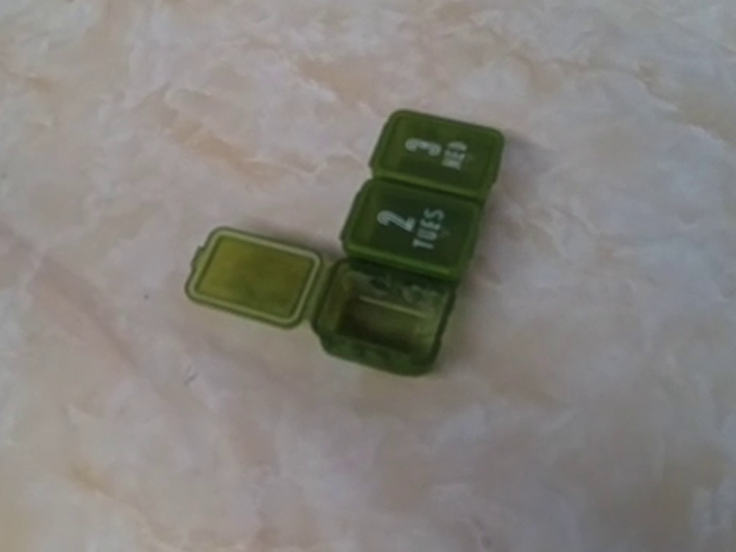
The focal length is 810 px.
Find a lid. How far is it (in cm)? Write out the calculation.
Pixel: (438, 154)
Edges: (379, 138), (499, 168)
Apparent size = sqrt((499 - 379)**2 + (168 - 138)**2) = 124 px
Real size ~ 4.1 cm
Depth = focal length * real size / apparent size = 810 * 4.1 / 124 = 26.8 cm
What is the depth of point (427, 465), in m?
0.243
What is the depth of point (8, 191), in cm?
31.8
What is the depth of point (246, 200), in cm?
29.6
